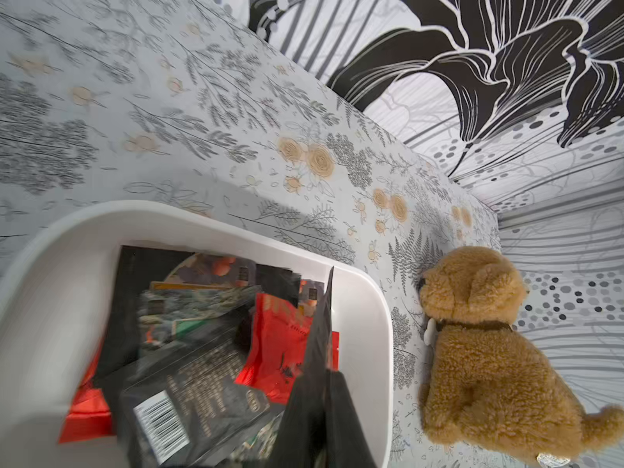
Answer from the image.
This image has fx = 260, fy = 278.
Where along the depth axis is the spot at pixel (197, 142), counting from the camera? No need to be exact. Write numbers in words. Twenty-three centimetres
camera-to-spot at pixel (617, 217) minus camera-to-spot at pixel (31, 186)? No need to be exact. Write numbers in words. Thirty-four centimetres
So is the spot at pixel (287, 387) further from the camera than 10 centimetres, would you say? Yes
